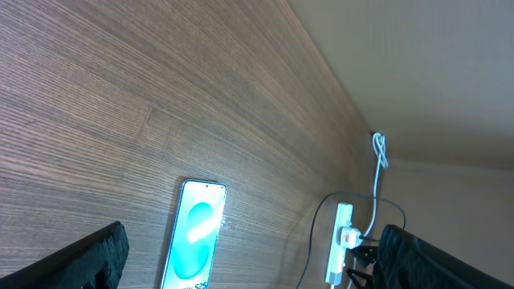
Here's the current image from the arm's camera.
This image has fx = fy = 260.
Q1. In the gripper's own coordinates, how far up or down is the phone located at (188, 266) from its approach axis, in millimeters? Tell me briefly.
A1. A correction of 198 mm down.

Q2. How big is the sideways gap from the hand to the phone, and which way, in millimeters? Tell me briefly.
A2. It's 83 mm to the left.

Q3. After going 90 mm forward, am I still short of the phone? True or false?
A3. true

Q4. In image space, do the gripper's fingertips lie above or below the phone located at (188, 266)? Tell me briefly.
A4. The gripper's fingertips appear above the phone located at (188, 266) in the 2D image.

